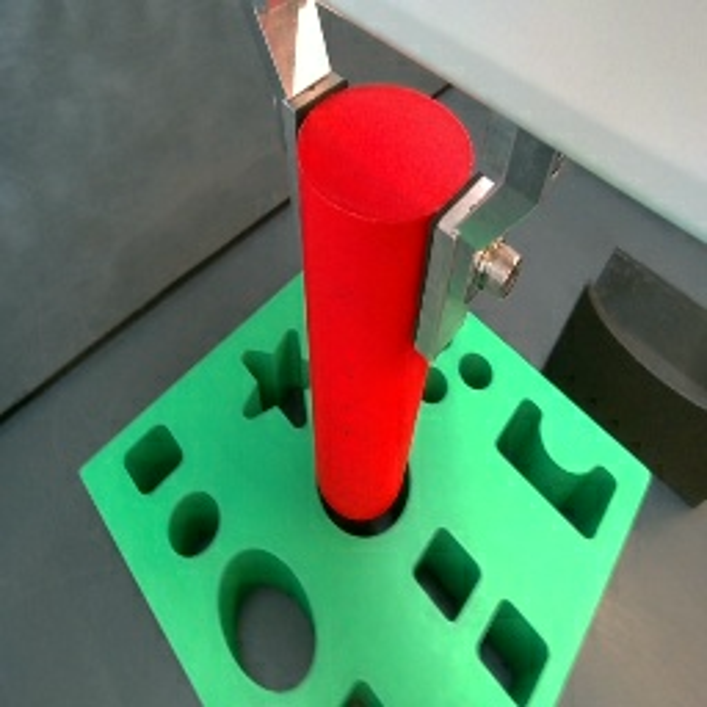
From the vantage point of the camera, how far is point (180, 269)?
366 mm

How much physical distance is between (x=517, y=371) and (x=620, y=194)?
0.282 metres

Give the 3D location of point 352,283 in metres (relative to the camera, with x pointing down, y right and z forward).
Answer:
(-0.015, 0.002, 0.119)

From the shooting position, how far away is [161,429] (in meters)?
0.248

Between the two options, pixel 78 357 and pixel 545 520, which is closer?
pixel 545 520

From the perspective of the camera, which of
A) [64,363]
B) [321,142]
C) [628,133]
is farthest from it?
[64,363]

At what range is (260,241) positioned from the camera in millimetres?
396

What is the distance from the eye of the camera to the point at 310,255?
126mm

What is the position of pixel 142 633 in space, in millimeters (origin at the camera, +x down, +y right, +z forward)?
(117, -115, 242)

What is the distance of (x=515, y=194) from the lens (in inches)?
3.87

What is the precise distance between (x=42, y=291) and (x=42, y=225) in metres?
0.035

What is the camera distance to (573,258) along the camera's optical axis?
39.8 cm

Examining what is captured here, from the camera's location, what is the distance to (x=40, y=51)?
299 mm

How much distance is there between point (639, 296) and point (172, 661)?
0.386 meters

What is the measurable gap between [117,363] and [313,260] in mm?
260

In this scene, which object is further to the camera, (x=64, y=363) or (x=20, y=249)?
(x=64, y=363)

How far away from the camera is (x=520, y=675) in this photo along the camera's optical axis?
0.733 feet

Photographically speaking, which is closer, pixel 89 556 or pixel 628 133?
pixel 628 133

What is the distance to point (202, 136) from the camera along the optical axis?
14.44 inches

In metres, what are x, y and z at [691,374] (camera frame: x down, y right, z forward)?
(0.010, 0.268, 0.331)

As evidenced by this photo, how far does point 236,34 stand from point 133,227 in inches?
6.22

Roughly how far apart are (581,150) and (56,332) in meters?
0.350

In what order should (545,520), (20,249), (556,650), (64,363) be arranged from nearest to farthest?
(556,650)
(545,520)
(20,249)
(64,363)
